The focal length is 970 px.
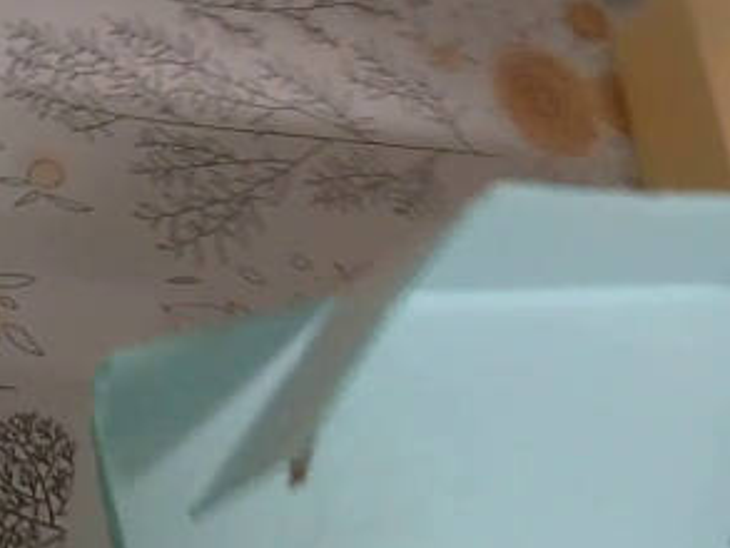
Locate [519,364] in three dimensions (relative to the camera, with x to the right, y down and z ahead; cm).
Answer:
(2.8, 1.6, 17.5)

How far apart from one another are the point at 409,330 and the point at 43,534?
97 millimetres

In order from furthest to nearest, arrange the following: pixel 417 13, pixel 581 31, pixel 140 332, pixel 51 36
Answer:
pixel 581 31 → pixel 417 13 → pixel 51 36 → pixel 140 332

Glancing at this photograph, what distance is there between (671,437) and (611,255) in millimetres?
70

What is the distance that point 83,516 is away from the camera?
0.680 feet

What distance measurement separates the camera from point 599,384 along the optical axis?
0.19 m

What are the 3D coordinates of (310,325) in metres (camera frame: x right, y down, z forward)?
(-0.008, 0.008, 0.148)

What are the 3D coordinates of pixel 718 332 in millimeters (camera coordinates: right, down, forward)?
(73, 12, 199)

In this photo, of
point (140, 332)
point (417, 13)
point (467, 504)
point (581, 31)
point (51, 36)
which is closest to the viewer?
point (467, 504)

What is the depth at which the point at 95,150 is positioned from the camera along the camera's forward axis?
0.25m

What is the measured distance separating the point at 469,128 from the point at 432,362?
0.554 feet

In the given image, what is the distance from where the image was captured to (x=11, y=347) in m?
0.22

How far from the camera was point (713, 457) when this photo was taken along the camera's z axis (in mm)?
222

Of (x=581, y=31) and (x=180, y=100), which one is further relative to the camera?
(x=581, y=31)

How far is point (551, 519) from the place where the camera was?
0.20m

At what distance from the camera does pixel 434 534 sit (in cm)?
18.7

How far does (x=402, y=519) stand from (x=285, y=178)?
12.3 cm

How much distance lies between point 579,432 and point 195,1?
0.17 m

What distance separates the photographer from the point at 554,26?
36.7cm

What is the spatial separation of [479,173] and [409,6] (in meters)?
0.07

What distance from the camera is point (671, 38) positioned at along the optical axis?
1.138 feet

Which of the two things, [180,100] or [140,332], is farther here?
[180,100]
